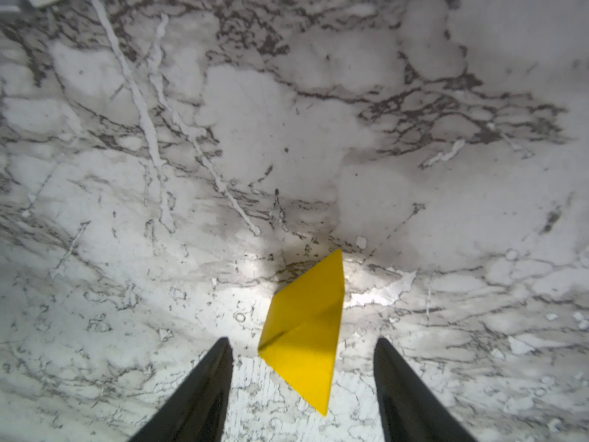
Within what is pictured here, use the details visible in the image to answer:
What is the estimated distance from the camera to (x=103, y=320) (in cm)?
14.2

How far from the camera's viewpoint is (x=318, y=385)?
0.094 metres

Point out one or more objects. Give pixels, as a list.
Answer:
- yellow wedge (305,325)

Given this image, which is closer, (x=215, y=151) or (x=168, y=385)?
(x=215, y=151)

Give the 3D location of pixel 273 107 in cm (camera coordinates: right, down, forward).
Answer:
(-0.7, -3.9, 8.9)

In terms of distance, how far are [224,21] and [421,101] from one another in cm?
7.1

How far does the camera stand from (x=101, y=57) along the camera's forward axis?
0.091m

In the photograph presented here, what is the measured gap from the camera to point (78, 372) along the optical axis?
163 mm

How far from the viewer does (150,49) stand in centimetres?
8.8

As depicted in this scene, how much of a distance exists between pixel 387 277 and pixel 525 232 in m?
0.054

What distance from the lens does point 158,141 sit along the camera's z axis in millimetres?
100

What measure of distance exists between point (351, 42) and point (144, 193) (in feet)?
0.323

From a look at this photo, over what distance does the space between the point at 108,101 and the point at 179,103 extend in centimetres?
2.9

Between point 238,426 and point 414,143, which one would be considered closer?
point 414,143

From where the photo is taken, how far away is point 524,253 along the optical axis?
94 millimetres

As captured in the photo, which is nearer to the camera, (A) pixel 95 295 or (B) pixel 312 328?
(B) pixel 312 328

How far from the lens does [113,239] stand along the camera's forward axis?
12.1cm

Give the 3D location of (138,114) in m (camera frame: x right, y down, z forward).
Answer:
(-0.060, -0.039, 0.097)
